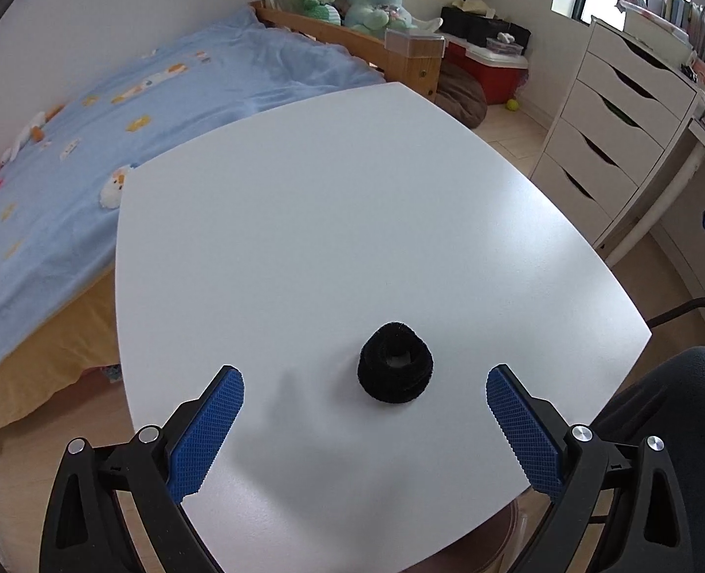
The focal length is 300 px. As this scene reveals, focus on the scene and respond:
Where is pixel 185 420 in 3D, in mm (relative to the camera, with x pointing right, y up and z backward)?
(-50, -39, -73)

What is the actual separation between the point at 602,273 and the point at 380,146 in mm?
213

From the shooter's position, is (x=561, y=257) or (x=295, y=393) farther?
(x=561, y=257)

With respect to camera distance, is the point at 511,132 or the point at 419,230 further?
the point at 511,132

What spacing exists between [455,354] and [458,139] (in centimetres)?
20.8

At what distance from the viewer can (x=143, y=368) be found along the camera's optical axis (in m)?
0.147

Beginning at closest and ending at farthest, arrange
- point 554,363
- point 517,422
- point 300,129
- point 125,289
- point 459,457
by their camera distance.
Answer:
1. point 517,422
2. point 459,457
3. point 554,363
4. point 125,289
5. point 300,129

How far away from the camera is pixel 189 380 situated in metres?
0.145

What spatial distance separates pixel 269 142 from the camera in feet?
0.811

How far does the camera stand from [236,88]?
47.5cm

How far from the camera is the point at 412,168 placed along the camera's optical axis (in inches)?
8.83

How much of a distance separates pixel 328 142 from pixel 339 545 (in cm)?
28.5

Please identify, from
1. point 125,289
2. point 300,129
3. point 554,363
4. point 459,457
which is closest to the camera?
point 459,457

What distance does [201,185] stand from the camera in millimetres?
222

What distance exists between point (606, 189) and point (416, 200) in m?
0.836

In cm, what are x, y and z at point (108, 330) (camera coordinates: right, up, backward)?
(-42.1, -7.4, -39.1)

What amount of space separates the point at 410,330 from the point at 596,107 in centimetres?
90.0

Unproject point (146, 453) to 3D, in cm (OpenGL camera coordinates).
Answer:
(-5.4, -4.3, -5.5)

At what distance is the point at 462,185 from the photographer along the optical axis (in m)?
0.216

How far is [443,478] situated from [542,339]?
0.099m

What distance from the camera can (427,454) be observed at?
0.415 ft

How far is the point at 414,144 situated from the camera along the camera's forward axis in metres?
0.242

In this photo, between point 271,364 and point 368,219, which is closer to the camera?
point 271,364
